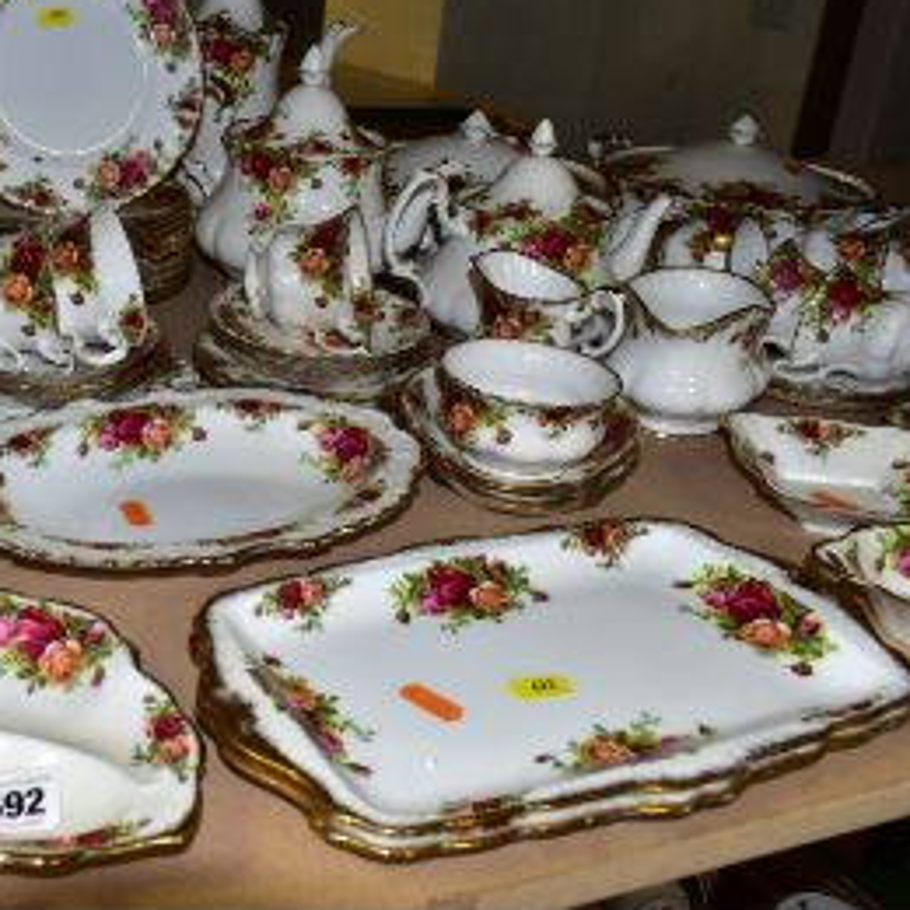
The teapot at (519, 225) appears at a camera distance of 1.44 m.
